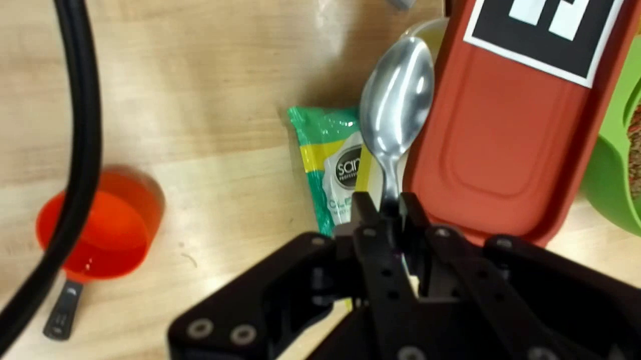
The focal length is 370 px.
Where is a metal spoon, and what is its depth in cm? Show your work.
Location: (398, 98)
Edge pixels: (360, 102), (423, 125)
Apparent span = √((423 - 360)² + (125 - 102)²) = 67 px
Actual span ≈ 3.0 cm
Depth = focal length × actual span / apparent span = 370 × 3.0 / 67 = 16.6 cm
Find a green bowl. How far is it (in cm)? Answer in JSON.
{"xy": [608, 175], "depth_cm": 32.0}
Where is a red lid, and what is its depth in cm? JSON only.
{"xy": [493, 150], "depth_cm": 24.7}
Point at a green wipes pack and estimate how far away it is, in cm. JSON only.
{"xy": [321, 130], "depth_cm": 28.8}
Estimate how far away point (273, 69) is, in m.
0.30
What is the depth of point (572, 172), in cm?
25.3
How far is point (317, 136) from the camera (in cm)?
29.1
